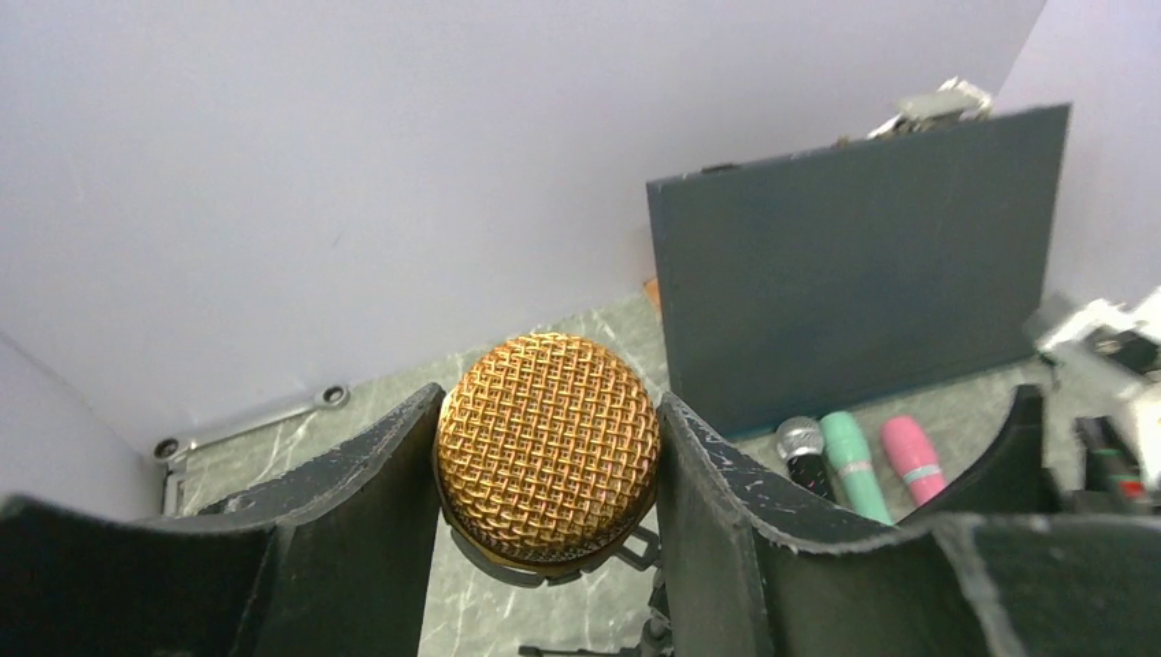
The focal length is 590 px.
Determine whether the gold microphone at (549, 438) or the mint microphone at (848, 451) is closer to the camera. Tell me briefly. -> the gold microphone
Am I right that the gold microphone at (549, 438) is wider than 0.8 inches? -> Yes
